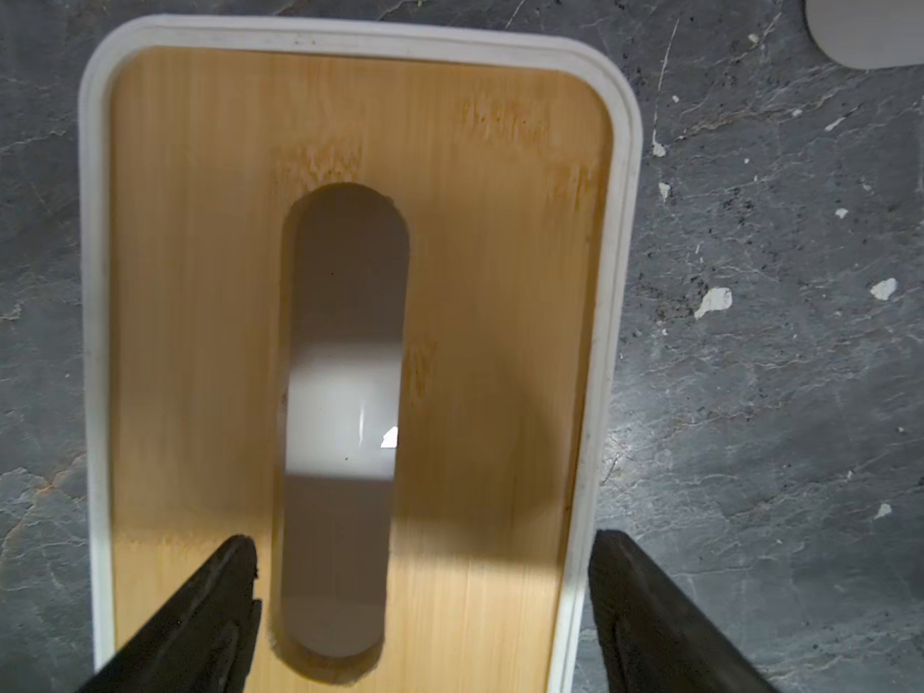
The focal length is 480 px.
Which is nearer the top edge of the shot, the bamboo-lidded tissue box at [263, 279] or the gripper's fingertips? The bamboo-lidded tissue box at [263, 279].
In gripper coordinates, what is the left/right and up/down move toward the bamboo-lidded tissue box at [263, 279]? 3.3 cm to the left, then 4.8 cm up.
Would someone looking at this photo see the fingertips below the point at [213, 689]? No.
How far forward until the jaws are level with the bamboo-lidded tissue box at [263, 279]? Around 2.6 cm.
